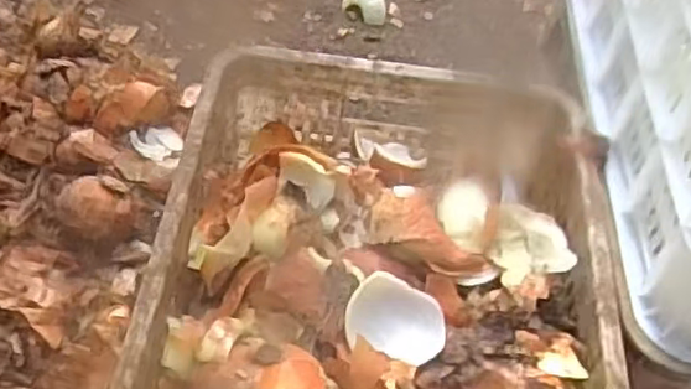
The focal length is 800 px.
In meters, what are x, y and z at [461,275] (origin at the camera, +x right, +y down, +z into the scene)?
(0.092, 0.065, 0.655)

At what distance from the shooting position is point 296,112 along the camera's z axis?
0.847 metres

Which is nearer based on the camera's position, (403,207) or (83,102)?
(403,207)

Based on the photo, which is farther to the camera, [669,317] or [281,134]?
[281,134]

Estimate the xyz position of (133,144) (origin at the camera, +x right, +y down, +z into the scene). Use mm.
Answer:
(-279, -66, 1040)

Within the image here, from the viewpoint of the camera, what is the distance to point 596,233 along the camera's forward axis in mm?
686

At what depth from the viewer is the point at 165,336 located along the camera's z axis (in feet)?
2.034

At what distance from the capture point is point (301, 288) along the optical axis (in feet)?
2.069

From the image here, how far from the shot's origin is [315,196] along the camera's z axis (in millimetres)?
706

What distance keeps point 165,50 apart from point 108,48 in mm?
86

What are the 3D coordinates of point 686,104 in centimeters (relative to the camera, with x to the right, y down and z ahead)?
(25.7, -6.8, 62.0)

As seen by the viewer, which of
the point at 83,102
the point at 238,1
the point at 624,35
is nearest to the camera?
the point at 624,35

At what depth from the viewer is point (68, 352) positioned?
0.813 metres

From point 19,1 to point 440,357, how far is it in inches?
38.20

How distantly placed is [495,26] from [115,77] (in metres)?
0.612

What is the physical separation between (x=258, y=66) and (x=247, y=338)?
28.7cm

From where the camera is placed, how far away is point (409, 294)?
0.636m

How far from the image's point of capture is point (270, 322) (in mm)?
640

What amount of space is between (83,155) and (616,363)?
0.680 metres

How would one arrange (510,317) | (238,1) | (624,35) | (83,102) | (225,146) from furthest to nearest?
1. (238,1)
2. (83,102)
3. (225,146)
4. (624,35)
5. (510,317)

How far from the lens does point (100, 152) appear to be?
1.000m

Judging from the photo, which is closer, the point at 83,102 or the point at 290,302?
the point at 290,302

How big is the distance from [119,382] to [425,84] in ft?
1.365
